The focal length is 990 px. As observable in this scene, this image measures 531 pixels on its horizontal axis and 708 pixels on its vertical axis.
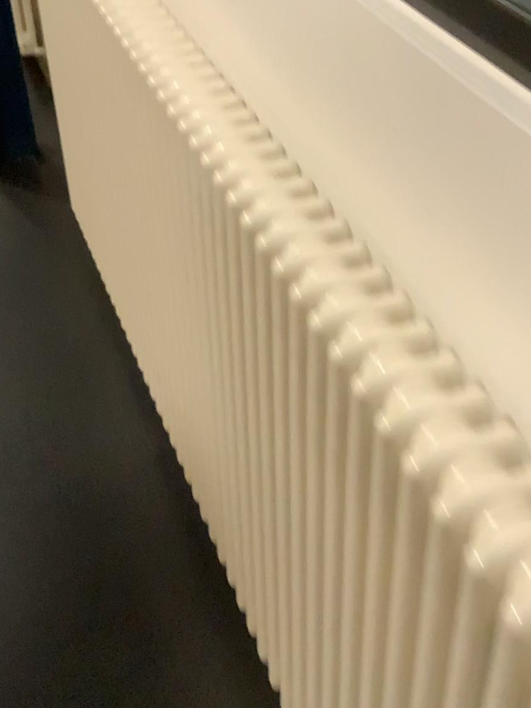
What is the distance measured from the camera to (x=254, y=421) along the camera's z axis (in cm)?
115

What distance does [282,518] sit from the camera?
1149 millimetres

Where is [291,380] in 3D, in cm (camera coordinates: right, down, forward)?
(2, 2, 95)

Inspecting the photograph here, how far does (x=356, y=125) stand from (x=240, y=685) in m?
0.95

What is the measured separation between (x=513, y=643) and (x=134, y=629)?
108 centimetres

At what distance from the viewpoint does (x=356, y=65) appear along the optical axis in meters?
0.91

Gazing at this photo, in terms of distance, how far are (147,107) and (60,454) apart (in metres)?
0.89

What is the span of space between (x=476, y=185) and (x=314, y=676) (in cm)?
65

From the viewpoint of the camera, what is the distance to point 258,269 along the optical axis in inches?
38.2

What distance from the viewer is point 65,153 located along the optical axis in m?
2.20

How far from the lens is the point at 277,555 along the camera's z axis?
1.23m

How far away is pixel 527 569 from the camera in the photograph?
0.65 metres

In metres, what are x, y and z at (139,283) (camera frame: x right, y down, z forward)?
(-0.21, -0.12, 1.64)

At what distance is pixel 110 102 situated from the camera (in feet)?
5.24

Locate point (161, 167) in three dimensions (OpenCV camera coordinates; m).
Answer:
(-0.13, -0.24, 1.27)

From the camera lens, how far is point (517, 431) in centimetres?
78
